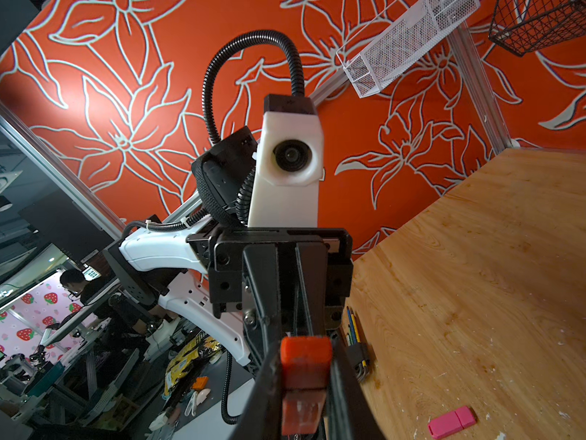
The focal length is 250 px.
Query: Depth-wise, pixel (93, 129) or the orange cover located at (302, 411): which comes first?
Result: The orange cover located at (302, 411)
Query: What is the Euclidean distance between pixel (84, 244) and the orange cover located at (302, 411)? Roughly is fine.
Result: 968 millimeters
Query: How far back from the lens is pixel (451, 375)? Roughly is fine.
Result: 360 millimeters
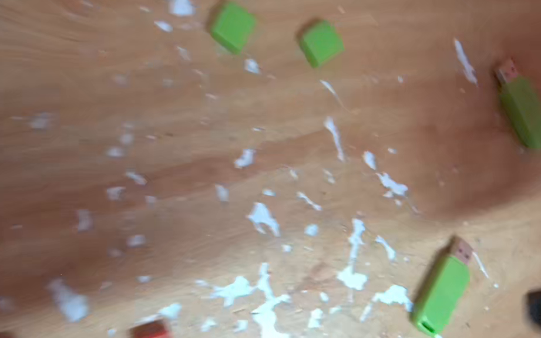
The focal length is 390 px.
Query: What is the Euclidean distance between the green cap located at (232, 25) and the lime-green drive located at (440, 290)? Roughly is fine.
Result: 177 millimeters
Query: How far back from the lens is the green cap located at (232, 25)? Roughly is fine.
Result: 203 millimeters
